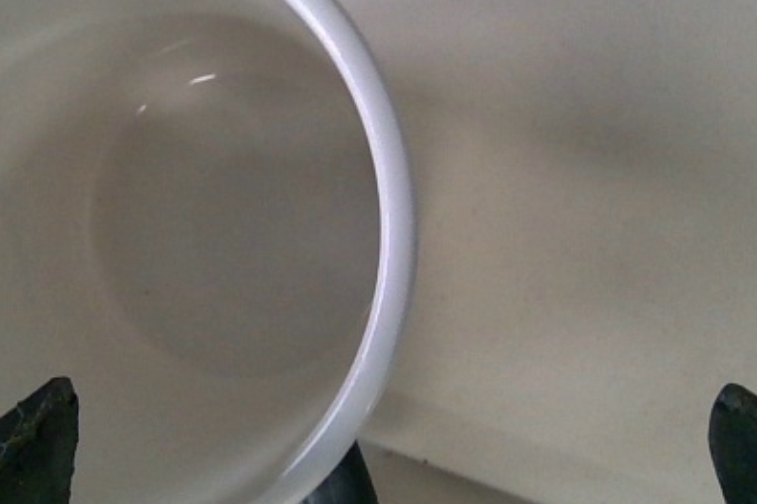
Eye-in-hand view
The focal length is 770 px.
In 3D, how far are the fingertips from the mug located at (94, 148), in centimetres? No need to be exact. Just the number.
12
